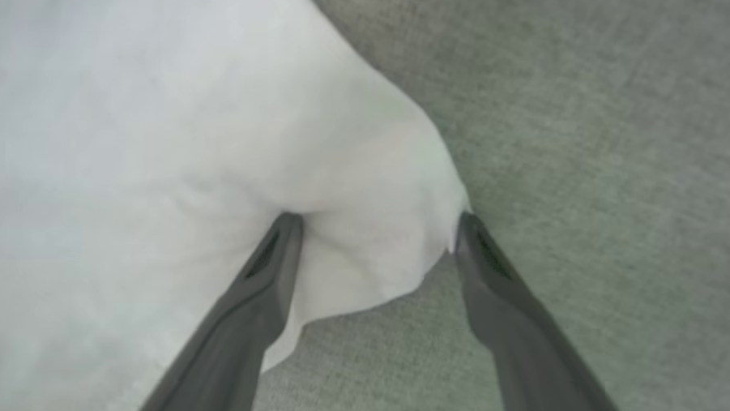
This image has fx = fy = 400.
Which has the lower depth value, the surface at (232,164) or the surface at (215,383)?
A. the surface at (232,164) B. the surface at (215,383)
B. the surface at (215,383)
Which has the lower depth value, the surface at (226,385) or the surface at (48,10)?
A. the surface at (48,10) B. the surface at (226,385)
B. the surface at (226,385)
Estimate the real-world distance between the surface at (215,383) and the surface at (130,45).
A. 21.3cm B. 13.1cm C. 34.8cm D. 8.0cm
D. 8.0cm
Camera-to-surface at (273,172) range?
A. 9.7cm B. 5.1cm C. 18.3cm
A. 9.7cm
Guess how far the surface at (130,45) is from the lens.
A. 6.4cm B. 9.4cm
B. 9.4cm
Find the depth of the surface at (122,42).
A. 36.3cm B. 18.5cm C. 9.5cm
C. 9.5cm
